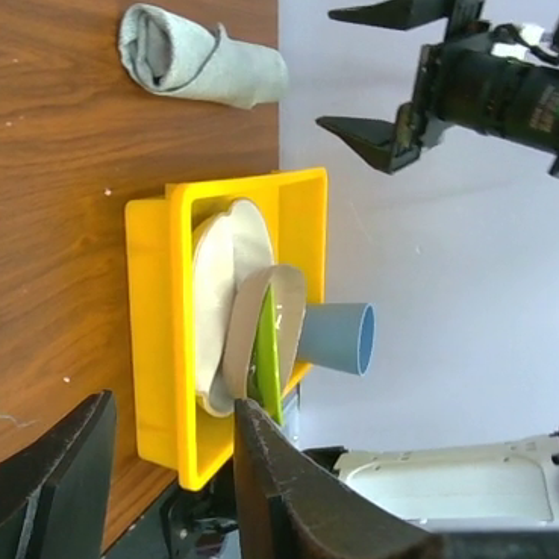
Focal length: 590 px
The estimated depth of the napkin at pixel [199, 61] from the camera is 18.3 inches.
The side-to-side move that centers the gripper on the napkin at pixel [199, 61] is 0.2 inches right.
